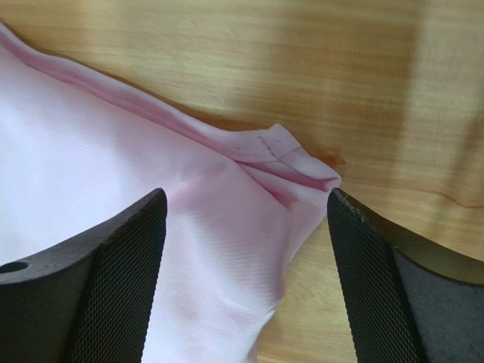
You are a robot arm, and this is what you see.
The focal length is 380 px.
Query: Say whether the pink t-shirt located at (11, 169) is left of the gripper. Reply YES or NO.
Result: YES
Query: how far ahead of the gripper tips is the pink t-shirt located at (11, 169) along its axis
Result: 0.028 m
